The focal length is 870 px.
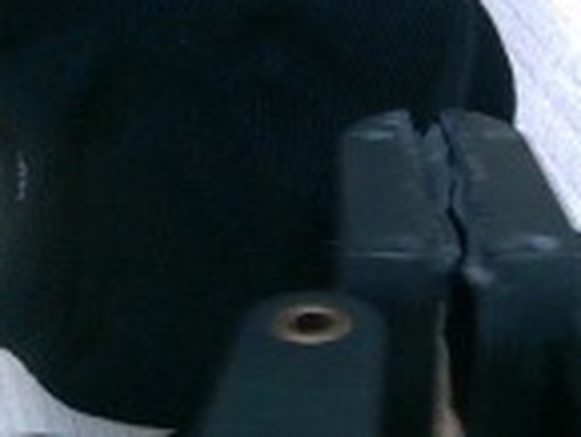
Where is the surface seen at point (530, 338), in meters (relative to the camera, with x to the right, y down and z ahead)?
(0.021, 0.010, 0.075)

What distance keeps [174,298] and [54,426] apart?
3.0cm

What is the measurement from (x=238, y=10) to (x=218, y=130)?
0.069 ft

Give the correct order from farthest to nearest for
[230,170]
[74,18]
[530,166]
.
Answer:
[74,18], [230,170], [530,166]

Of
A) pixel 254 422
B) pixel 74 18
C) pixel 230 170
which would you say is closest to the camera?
pixel 254 422

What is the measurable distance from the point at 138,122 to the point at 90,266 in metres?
0.02

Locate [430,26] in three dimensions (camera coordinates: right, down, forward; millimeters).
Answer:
(19, -26, 115)

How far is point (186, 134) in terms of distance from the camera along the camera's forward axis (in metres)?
0.12

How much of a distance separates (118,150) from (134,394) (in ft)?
0.10

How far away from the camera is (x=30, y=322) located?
0.12m

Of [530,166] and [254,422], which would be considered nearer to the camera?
[254,422]

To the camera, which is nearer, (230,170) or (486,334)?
(486,334)

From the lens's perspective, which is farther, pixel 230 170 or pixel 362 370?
pixel 230 170

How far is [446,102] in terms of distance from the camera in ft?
0.36

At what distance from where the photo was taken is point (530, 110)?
13.9 centimetres

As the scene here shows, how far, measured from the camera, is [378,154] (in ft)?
0.30

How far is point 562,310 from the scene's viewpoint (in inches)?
2.92

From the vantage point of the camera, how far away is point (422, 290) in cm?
7.7

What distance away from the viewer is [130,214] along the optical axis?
0.374 ft

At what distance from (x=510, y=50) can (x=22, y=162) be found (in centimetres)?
7.9

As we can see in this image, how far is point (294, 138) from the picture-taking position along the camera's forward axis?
0.11m

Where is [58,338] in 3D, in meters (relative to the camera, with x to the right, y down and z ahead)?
(-0.031, 0.016, 0.120)
